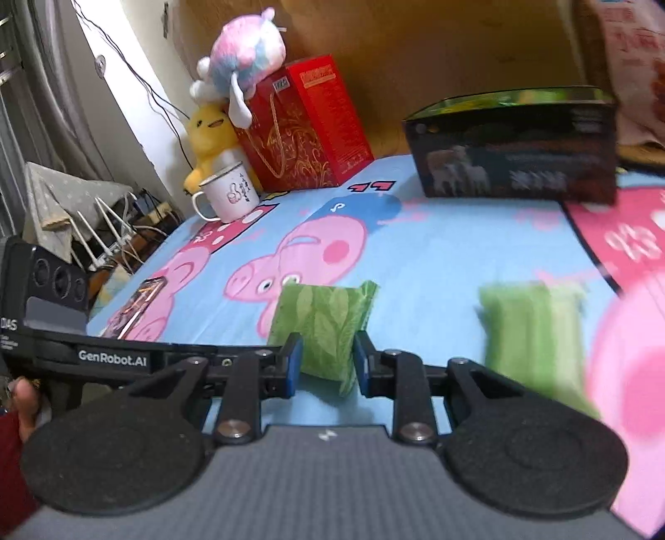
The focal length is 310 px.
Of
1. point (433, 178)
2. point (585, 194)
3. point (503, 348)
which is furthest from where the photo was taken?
point (433, 178)

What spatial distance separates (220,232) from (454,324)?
426 mm

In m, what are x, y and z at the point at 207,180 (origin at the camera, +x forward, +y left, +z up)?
(0.499, 0.209, 0.146)

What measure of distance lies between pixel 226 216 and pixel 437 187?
14.38 inches

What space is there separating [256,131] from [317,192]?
0.537ft

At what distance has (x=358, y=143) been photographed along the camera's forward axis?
459 millimetres

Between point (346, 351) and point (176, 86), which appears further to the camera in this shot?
point (176, 86)

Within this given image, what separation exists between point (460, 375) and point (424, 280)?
0.131 m

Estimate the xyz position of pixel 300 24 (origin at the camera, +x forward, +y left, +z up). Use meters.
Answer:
(0.408, 0.045, 0.407)

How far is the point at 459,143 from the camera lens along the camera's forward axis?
0.771 feet

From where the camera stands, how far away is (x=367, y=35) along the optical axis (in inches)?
14.57

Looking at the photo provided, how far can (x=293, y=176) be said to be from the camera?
1.639ft

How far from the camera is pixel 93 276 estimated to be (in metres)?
0.621

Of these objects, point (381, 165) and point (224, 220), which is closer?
point (381, 165)

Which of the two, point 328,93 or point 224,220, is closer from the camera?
point 328,93

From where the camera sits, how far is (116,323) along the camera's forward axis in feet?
1.284

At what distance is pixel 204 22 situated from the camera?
1.542 feet

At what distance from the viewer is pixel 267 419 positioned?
163mm

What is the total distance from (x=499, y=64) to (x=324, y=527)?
46.8 cm

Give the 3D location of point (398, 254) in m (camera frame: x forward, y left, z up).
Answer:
(0.239, -0.057, 0.007)

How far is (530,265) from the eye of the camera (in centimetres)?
16.6

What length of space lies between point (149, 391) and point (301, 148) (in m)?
0.429

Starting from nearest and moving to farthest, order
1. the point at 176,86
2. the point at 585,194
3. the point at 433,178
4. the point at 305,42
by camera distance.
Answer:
the point at 585,194, the point at 433,178, the point at 305,42, the point at 176,86
